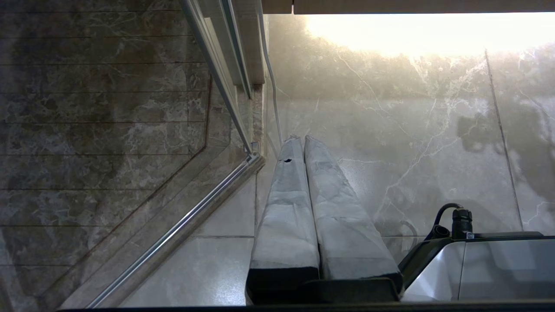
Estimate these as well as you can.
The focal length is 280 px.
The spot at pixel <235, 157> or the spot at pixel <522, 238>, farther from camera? The spot at pixel <235, 157>
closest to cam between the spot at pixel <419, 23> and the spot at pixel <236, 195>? The spot at pixel <236, 195>
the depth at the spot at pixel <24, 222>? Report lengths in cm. 58.7 centimeters
